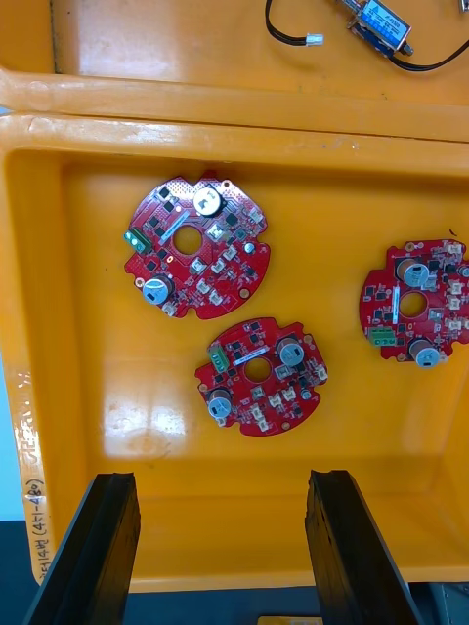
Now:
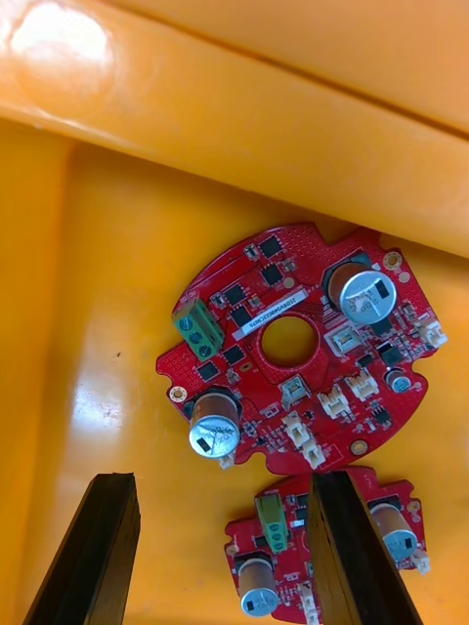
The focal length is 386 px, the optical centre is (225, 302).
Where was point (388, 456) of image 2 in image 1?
[281, 308]
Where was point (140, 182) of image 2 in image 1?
[94, 176]
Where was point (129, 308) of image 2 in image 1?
[105, 241]
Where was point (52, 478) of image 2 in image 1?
[88, 355]
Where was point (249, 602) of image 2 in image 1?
[213, 408]
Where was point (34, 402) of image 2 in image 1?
[68, 302]
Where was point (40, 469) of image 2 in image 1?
[80, 349]
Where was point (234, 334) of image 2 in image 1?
[158, 242]
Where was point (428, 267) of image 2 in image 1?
[252, 185]
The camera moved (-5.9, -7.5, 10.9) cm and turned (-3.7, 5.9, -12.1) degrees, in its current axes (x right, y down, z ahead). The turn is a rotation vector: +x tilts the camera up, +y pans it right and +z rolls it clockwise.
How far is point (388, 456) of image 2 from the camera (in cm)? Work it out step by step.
Same point in image 1: (281, 308)
Lens distortion: small
Corrected for the turn = (281, 308) rotated by (3.7, -5.9, 12.1) degrees = (241, 291)
Disparity in y = 291 - 456 = -165 px
Pixels from centre = 291 - 302 = -11 px
Depth = (focal length * move down - pixels from centre * move ahead) / disparity = (386 * (-7.5) - (-11) * 10.9) / (-165) = (-2895 - (-119.9)) / (-165) = -2775.1 / (-165) = 16.8 cm
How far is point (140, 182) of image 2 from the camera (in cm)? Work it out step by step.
Same point in image 1: (94, 176)
Lens distortion: small
Corrected for the turn = (94, 176) rotated by (3.7, -5.9, 12.1) degrees = (79, 112)
Disparity in y = 112 - 182 = -70 px
Pixels from centre = 112 - 302 = -190 px
Depth = (focal length * move down - pixels from centre * move ahead) / disparity = (386 * (-7.5) - (-190) * 10.9) / (-70) = (-2895 - (-2071)) / (-70) = -824 / (-70) = 11.8 cm
